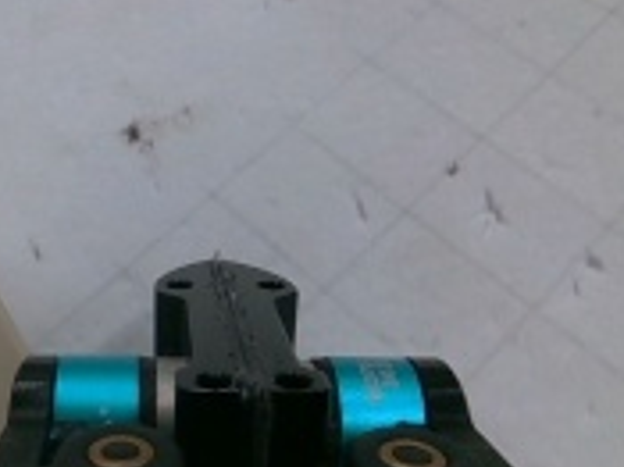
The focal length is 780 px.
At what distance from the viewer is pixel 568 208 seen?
13.4 cm

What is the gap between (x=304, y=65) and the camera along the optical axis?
0.466 feet

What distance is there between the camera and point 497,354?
0.119 m

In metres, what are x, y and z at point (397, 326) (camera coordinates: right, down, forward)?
(0.012, 0.014, 0.119)

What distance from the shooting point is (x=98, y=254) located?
0.118 metres

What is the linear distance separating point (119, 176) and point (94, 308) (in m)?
0.024

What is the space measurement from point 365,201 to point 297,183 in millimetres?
11

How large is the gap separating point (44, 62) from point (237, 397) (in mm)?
89

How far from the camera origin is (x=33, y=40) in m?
0.138

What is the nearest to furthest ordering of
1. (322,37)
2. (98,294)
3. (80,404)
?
(80,404) → (98,294) → (322,37)

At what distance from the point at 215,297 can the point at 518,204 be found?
62 mm

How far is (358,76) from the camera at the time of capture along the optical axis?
142mm

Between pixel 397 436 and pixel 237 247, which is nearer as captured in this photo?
pixel 397 436

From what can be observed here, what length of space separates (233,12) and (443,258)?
6.0cm

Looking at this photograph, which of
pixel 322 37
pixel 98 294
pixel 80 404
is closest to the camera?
pixel 80 404

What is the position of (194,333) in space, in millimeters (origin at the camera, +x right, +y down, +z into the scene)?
(-13, 11, 81)

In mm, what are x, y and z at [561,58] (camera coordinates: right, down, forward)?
(42, -30, 150)

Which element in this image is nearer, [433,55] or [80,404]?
[80,404]

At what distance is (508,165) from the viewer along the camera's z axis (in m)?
0.136

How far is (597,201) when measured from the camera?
135mm

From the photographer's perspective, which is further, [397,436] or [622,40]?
[622,40]

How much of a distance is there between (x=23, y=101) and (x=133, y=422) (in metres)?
0.078

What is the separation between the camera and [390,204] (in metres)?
0.130
